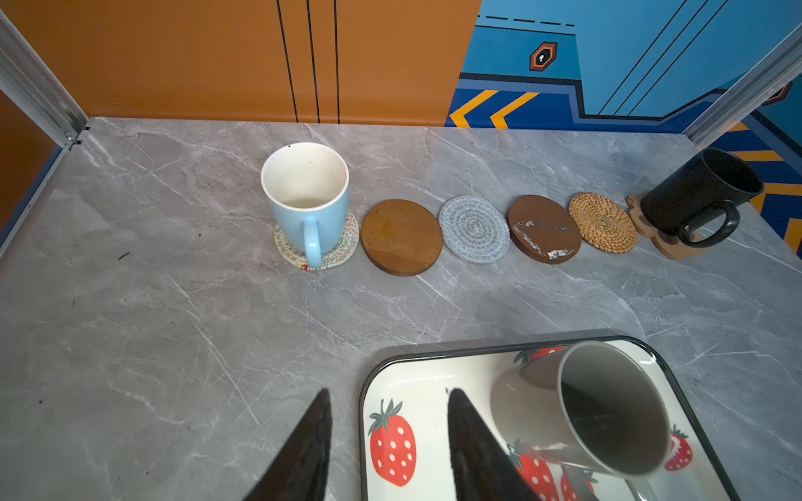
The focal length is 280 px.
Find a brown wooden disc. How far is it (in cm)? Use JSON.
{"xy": [402, 235], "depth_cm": 37.2}
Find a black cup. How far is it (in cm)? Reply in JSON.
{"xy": [716, 181], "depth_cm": 37.0}
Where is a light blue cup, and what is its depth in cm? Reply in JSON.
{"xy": [305, 171], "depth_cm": 31.0}
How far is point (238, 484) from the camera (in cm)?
24.0
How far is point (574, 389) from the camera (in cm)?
26.3
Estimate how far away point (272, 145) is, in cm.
44.0
